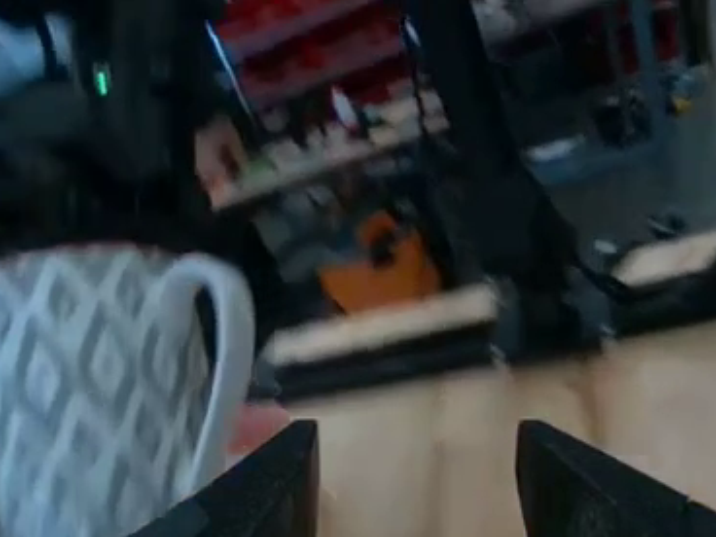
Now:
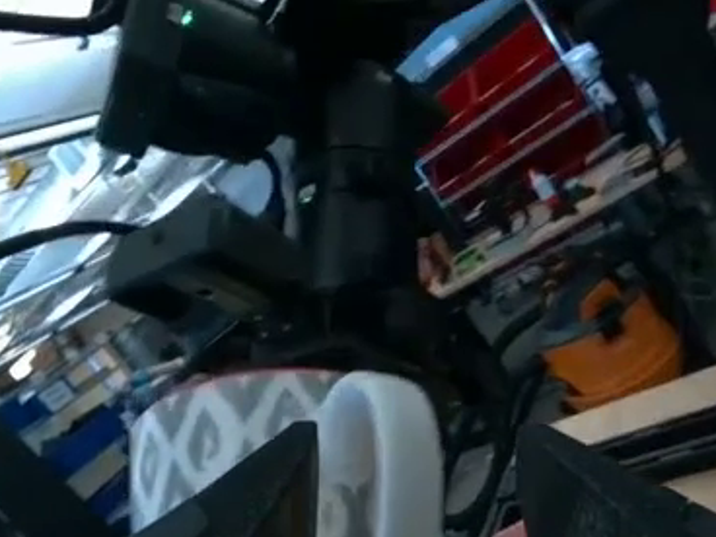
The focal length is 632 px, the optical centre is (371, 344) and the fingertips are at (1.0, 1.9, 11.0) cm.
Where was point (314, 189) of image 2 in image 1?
[106, 65]
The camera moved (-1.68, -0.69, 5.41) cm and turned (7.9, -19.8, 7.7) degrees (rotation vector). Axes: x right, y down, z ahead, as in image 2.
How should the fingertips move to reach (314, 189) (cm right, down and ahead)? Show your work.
Match in image 1: (106, 65)
Lens distortion: too large to triangulate
Depth by eye ≈ 24.8 cm
Right of the camera = (x - centre x) × depth / focal length = (314 - 371) × 24.8 / 632 = -2.2 cm
Down from the camera = (y - centre y) × depth / focal length = (189 - 344) × 24.8 / 632 = -6.1 cm
From the fingertips = (right, down, depth) - fingertips = (-2.2, -6.1, 24.8) - (1.0, 1.9, 11.0) = (-3.2, -8.0, 13.8) cm
Between the fingers? no
